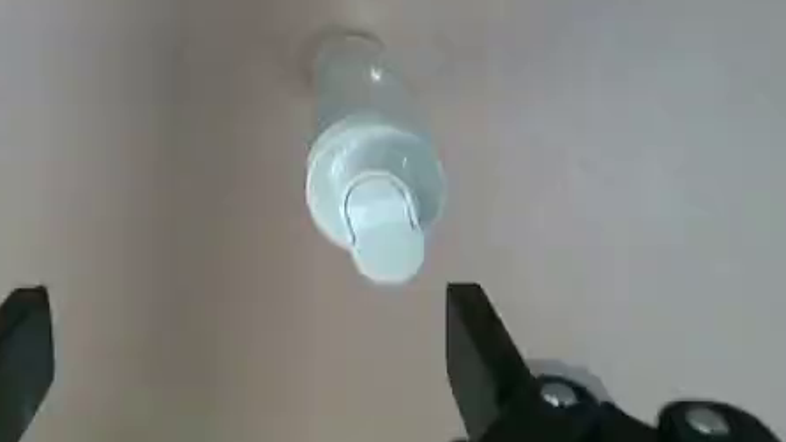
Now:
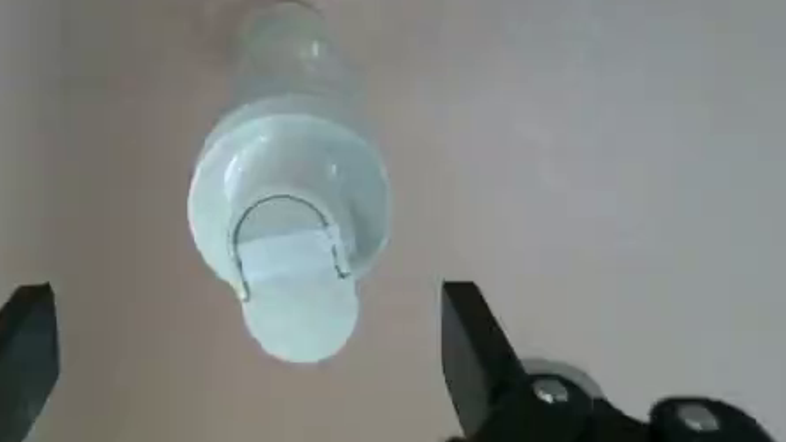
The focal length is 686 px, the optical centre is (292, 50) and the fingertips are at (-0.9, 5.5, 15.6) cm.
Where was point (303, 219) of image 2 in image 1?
[388, 191]
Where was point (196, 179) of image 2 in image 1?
[311, 172]
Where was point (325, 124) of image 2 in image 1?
[398, 132]
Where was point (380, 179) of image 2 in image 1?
[437, 171]
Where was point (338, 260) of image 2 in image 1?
[411, 217]
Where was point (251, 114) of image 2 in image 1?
[345, 124]
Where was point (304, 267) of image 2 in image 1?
[390, 220]
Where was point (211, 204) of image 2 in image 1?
[323, 187]
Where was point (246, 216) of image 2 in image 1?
[350, 191]
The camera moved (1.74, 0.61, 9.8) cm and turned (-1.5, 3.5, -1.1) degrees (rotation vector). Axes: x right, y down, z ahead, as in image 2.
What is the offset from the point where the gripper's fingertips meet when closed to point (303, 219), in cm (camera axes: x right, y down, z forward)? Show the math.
In image 1: (388, 191)
Lens distortion: small
Corrected for the turn = (388, 191) rotated by (1.5, -3.5, 1.1) degrees = (343, 173)
Shift in y = 173 − 219 = -46 px
Pixels from centre = 173 − 50 = 123 px
Depth = (focal length × move down − pixels from centre × move ahead) / shift = (686 × 0.61 − 123 × 9.8) / (-46) = (418.46 − 1205.4) / (-46) = -786.94 / (-46) = 17.1 cm
Right of the camera = (x − centre x) × depth / focal length = (303 − 292) × 17.1 / 686 = 0.3 cm
Down from the camera = (y − centre y) × depth / focal length = (219 − 50) × 17.1 / 686 = 4.2 cm
Offset = (right, down, depth) − fingertips = (0.3, 4.2, 17.1) − (-0.9, 5.5, 15.6) = (1.2, -1.3, 1.5) cm
Between the fingers? no
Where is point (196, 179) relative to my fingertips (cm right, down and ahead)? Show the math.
In image 1: (311, 172)
Lens distortion: small
Corrected for the turn = (311, 172) rotated by (1.5, -3.5, 1.1) degrees = (267, 154)
Shift in x = 267 − 196 = 71 px
Pixels from centre = 267 − 292 = -25 px
Depth = (focal length × move right − pixels from centre × move ahead) / shift = (686 × 1.74 − (-25) × 9.8) / 71 = (1193.64 − (-245)) / 71 = 1438.64 / 71 = 20.3 cm
Right of the camera = (x − centre x) × depth / focal length = (196 − 292) × 20.3 / 686 = -2.8 cm
Down from the camera = (y − centre y) × depth / focal length = (179 − 50) × 20.3 / 686 = 3.8 cm
Offset = (right, down, depth) − fingertips = (-2.8, 3.8, 20.3) − (-0.9, 5.5, 15.6) = (-1.9, -1.7, 4.7) cm
Between the fingers? no
